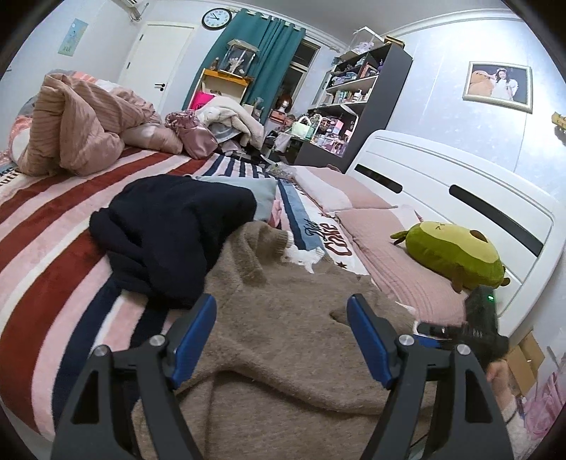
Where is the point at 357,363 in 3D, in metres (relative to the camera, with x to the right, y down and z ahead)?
(0.107, 0.178, 0.260)

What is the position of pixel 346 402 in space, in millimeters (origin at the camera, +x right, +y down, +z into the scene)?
(72, 186, 187)

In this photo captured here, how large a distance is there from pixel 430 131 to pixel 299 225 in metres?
1.127

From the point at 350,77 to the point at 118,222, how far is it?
229.2 centimetres

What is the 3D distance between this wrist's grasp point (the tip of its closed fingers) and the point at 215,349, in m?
0.107

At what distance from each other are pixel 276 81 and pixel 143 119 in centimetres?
233.6

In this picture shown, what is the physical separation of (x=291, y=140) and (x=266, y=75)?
4.660ft

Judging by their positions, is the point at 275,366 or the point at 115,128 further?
the point at 115,128

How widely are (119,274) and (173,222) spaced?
0.102 meters

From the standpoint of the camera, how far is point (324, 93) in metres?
2.218

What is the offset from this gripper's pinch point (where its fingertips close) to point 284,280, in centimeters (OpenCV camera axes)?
(0.4, 3.8, 24.8)

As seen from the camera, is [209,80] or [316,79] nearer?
[209,80]

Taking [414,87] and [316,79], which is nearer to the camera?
[414,87]

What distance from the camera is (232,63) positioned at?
2.001 metres

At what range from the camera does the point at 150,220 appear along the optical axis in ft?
0.844

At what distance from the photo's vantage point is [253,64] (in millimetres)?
2117

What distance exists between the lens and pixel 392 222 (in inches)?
30.12

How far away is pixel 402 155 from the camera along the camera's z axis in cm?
106.8

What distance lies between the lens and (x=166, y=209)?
0.878 ft

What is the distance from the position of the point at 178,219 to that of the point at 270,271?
7.40 inches

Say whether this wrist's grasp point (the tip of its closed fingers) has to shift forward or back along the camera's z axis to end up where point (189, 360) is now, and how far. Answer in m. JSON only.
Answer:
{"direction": "back", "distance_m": 0.056}

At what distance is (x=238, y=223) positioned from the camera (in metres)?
0.320

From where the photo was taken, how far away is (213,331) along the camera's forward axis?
19.4cm

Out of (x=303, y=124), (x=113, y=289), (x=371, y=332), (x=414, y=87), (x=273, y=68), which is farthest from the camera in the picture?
(x=273, y=68)

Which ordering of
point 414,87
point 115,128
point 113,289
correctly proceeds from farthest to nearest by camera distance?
point 414,87, point 115,128, point 113,289

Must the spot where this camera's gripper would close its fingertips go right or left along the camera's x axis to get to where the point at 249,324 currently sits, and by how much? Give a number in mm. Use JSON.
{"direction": "left", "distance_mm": 38}

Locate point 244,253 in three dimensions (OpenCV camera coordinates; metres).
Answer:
(-0.052, 0.020, 0.298)
